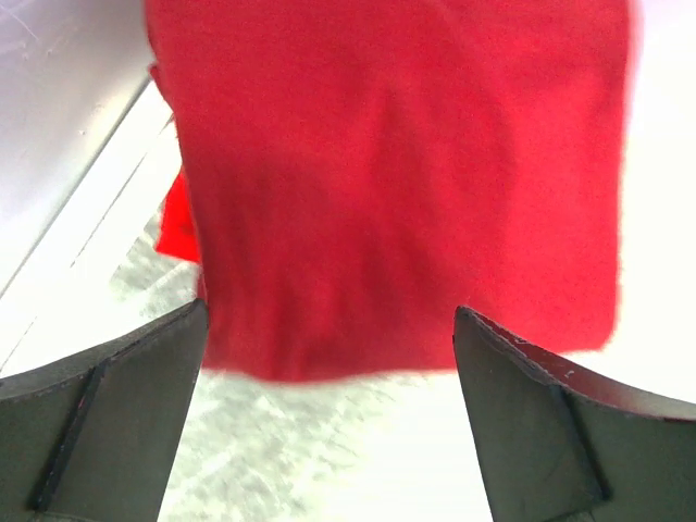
camera-to-surface at (569, 389) distance:
7.8cm
the top red shirt at (392, 174) z-depth:
22.4cm
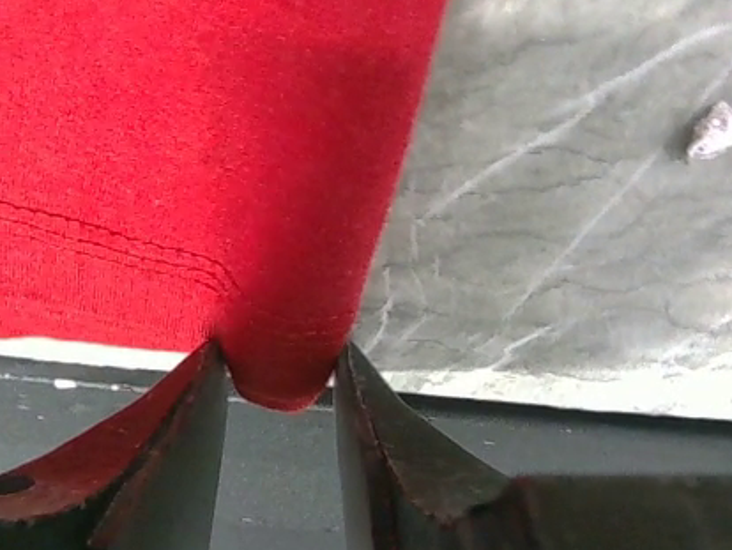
camera-to-surface at (287, 181) distance:
10.9cm
the red shirt at (78, 84) z-depth:
10.3cm
